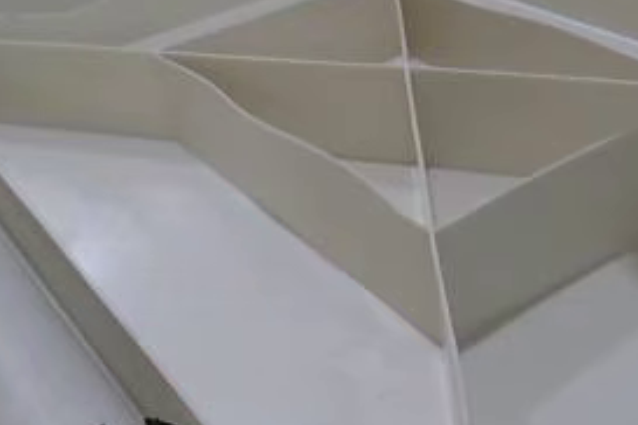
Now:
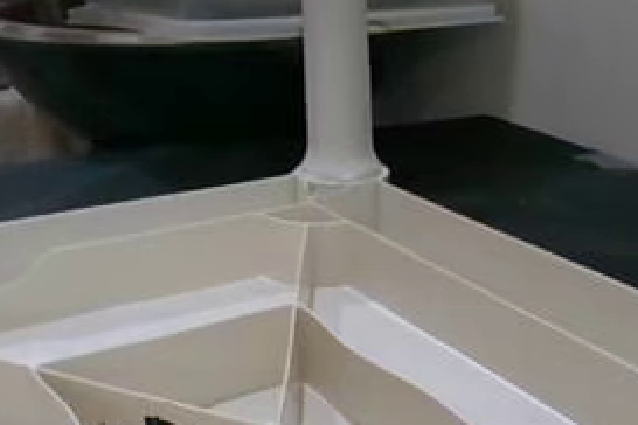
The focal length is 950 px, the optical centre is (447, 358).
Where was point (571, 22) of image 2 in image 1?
out of view
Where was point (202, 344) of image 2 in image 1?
[309, 18]
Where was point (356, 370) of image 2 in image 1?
[467, 21]
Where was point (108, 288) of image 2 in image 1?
out of view
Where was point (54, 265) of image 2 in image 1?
out of view
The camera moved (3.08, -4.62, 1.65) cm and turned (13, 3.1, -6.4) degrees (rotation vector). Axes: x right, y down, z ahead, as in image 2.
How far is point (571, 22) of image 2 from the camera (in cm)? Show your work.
Same point in image 1: out of view, so can't triangulate
Depth ≈ 72.3 cm
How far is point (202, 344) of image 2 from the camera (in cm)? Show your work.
Same point in image 1: (309, 18)
Lens distortion: small
With the camera's turn undone = (309, 18) rotated by (-13, -3.1, 6.4) degrees = (290, 229)
Disparity in y = 229 − 344 = -115 px
Pixels from centre = 229 − 358 = -129 px
Depth = (focal length × move down − pixels from centre × move ahead) ÷ disparity = (950 × (-4.62) − (-129) × 1.65) ÷ (-115) = (-4389 − (-212.85)) ÷ (-115) = -4176.15 ÷ (-115) = 36.3 cm
